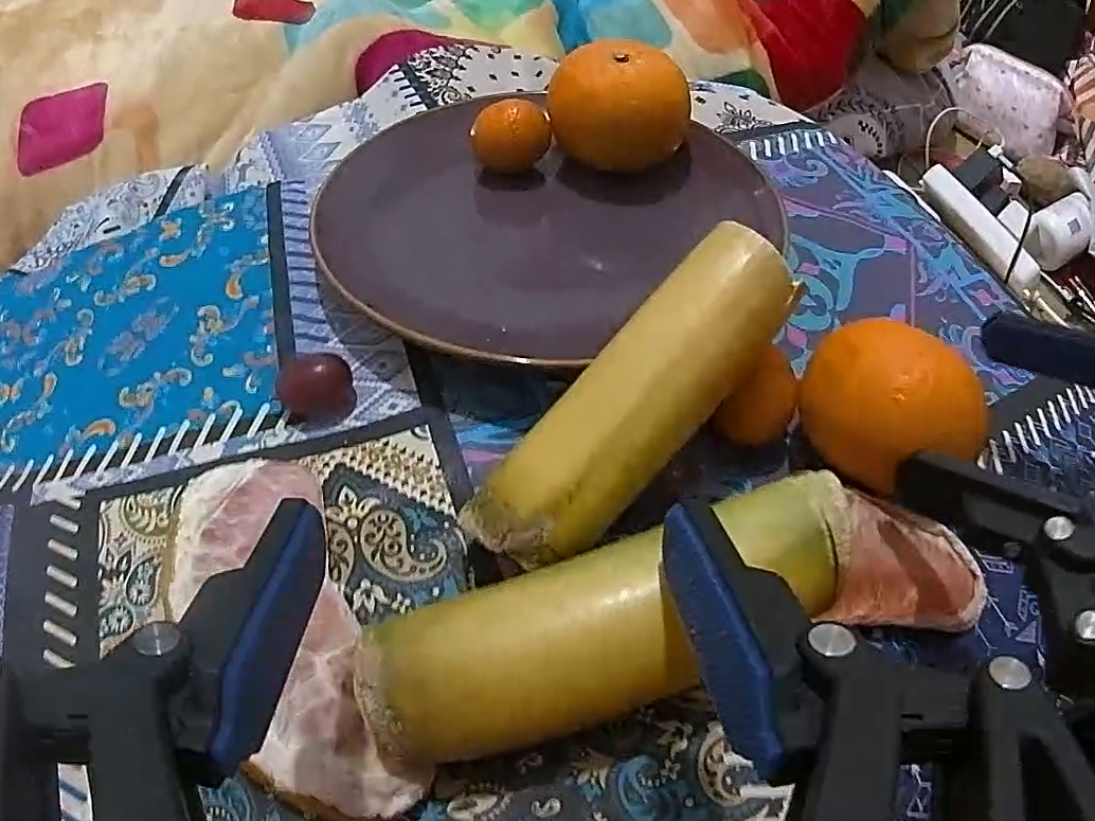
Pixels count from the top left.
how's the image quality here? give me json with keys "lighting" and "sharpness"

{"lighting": "indoor, fairly bright", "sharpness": "a bit soft and grainy"}

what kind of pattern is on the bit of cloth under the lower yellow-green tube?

paisley swirls

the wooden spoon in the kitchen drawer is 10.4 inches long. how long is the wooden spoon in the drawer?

the wooden spoon is 10.4 inches long.

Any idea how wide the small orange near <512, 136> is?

About 3.7 cm

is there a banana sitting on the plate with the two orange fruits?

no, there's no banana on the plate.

